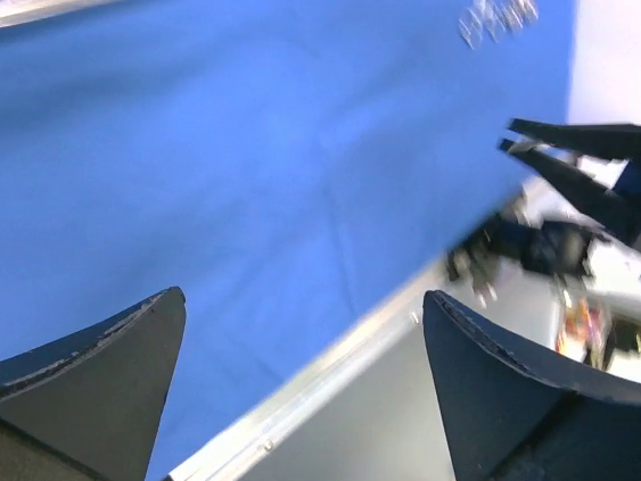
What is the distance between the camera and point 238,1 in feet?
1.01

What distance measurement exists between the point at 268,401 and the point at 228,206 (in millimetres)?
206

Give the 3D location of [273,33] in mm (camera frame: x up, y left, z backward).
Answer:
(154, 35, -333)

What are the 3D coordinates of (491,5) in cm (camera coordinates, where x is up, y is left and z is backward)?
(26.8, -19.5, -50.8)

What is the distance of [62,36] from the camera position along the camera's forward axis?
9.65 inches

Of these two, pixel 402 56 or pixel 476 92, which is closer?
pixel 402 56

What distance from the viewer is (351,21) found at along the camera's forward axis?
378mm

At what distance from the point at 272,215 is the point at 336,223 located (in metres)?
0.08

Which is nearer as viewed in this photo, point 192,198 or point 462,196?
point 192,198

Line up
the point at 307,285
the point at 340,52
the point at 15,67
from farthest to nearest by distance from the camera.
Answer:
1. the point at 307,285
2. the point at 340,52
3. the point at 15,67

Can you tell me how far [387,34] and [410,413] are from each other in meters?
0.49

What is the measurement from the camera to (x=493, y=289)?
2.311 feet

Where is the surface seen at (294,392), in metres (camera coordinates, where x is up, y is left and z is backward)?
(-0.157, 0.027, -0.457)

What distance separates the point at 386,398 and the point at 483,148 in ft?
1.14

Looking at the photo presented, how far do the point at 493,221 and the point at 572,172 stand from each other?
376 mm

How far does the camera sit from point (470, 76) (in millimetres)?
517

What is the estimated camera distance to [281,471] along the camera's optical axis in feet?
1.56

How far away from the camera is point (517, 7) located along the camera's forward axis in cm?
54.8

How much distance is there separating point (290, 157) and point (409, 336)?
1.035ft

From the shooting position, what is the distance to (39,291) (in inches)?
10.63

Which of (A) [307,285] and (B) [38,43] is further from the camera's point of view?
(A) [307,285]

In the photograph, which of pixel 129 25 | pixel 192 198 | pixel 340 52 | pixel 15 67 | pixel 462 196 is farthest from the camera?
pixel 462 196

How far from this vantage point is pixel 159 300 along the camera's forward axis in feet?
0.42
